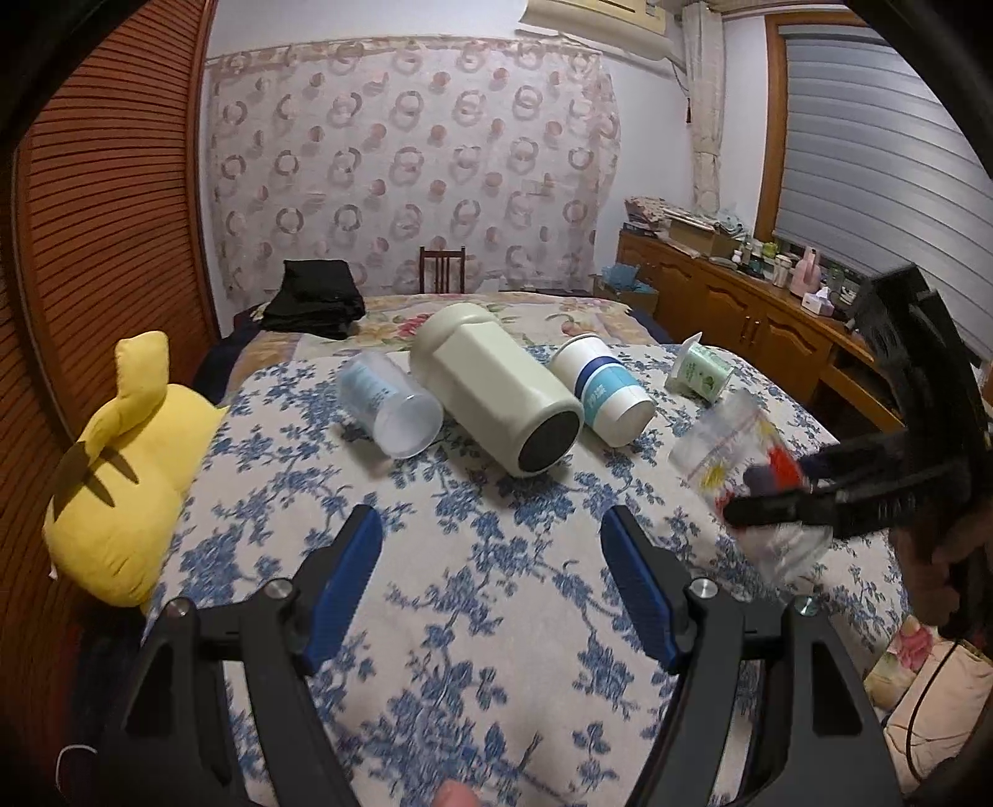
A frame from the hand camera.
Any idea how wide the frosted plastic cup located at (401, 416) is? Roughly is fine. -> Approximately 5 cm.
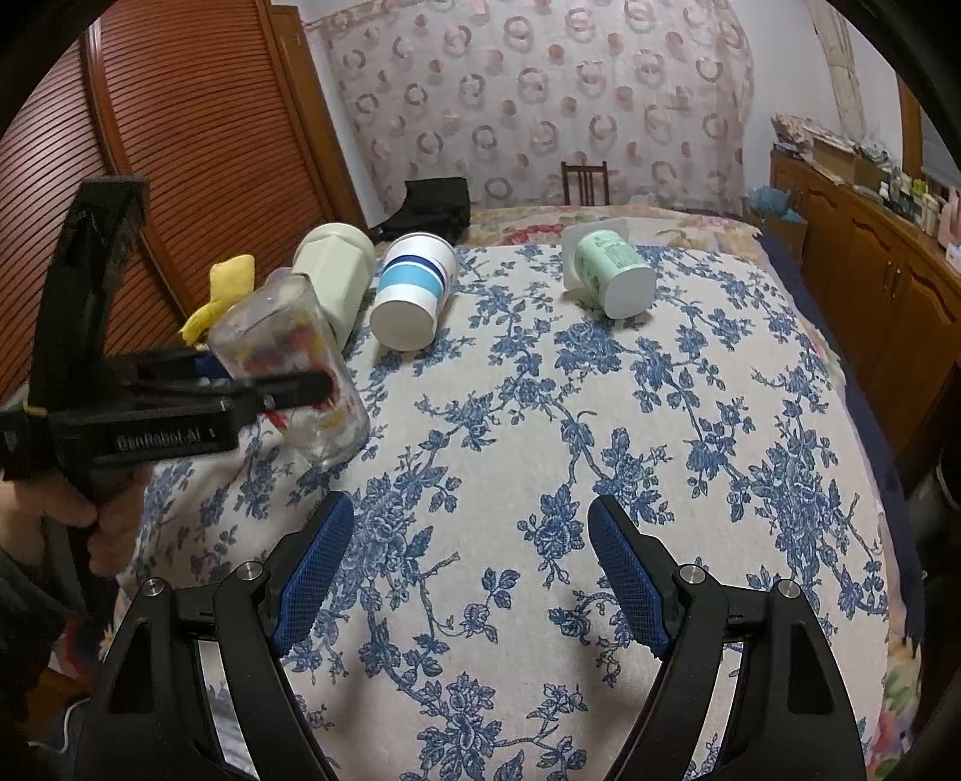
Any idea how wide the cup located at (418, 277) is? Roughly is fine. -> Approximately 5 cm.
